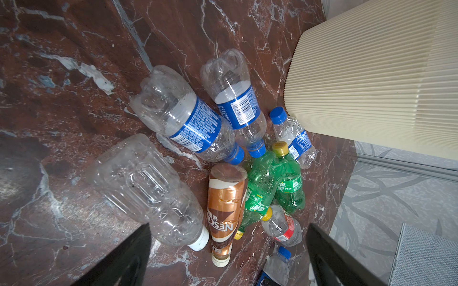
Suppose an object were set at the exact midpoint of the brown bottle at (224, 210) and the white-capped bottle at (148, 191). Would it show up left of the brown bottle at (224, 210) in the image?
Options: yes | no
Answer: yes
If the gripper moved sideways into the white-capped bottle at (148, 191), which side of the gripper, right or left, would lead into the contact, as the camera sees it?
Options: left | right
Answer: left
